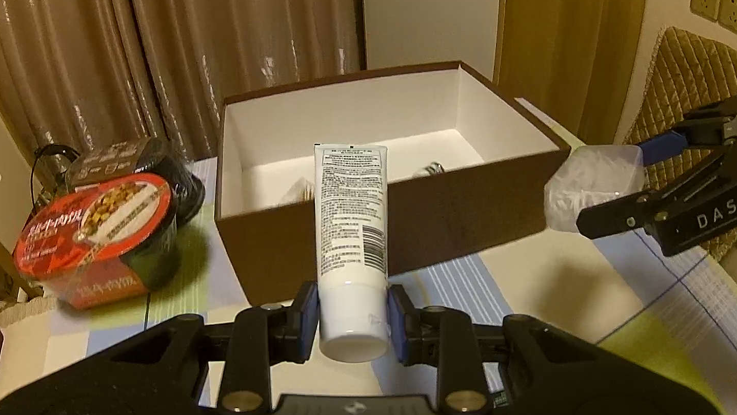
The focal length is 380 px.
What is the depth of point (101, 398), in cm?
5.1
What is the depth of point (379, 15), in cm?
116.3
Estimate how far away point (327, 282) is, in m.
0.148
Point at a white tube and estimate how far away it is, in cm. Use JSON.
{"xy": [350, 175], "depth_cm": 19.6}
